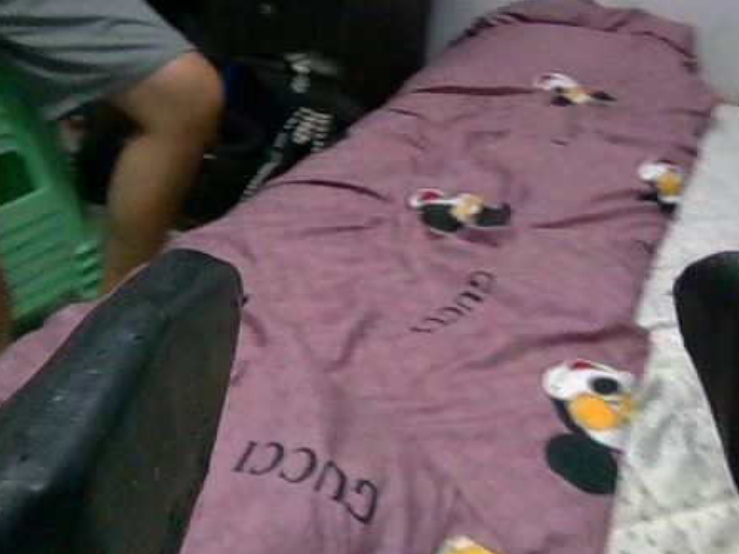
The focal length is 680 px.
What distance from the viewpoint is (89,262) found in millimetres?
1191

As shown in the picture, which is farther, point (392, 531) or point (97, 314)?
point (392, 531)

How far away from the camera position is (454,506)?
44.6 centimetres

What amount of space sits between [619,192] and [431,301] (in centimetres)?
35.5

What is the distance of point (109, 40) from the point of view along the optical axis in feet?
3.12

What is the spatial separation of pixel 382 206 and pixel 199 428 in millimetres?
721

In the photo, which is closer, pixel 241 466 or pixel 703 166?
pixel 241 466

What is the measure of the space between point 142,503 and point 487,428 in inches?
18.34

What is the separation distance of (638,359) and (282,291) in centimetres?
33.2

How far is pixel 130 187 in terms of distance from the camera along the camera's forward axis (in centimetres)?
106.3

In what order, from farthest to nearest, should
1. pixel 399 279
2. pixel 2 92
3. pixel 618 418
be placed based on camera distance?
pixel 2 92 > pixel 399 279 > pixel 618 418

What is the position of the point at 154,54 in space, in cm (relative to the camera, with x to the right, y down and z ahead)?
(-30.4, -31.6, 96.9)

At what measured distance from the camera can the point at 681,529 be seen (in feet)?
1.57

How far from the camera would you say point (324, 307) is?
0.63m

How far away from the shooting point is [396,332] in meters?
0.61

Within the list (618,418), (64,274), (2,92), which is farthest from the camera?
(64,274)

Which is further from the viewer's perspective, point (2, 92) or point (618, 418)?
point (2, 92)

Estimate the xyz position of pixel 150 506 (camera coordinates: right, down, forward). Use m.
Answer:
(-0.022, 0.023, 0.073)

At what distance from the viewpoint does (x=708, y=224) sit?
0.86 metres

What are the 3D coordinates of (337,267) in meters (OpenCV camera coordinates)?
(-0.031, -0.010, 0.687)

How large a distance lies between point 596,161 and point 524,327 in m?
0.41

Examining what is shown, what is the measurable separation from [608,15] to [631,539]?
1.10 m

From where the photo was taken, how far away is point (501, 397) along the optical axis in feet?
1.77
